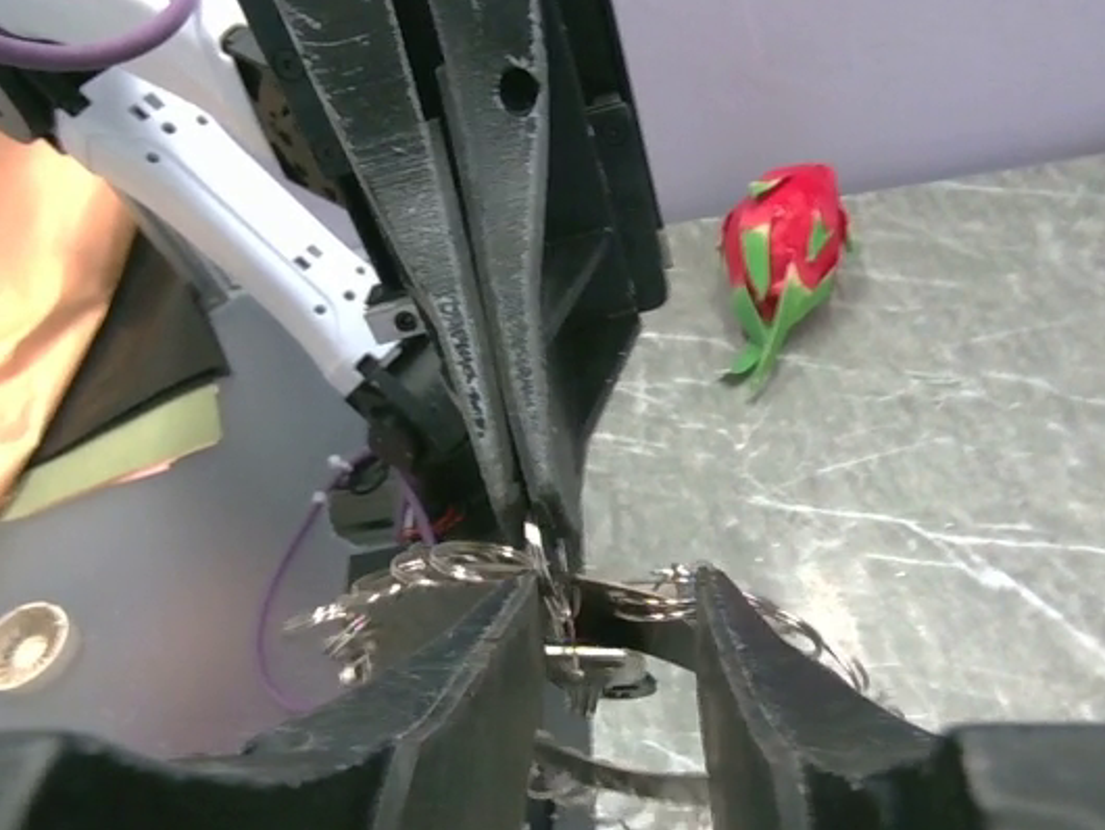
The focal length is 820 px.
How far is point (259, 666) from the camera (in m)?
0.543
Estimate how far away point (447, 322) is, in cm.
14.7
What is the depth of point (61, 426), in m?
0.687
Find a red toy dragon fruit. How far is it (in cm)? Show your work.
Position in the image: (789, 232)
Opposite edges: (728, 280), (832, 275)
Size in the image = sqrt((832 - 728)^2 + (280 - 275)^2) = 104 px
Physical size ≈ 7.7 cm
Distance from the camera = focal length * physical size / size in the image = 820 * 7.7 / 104 = 60.7 cm
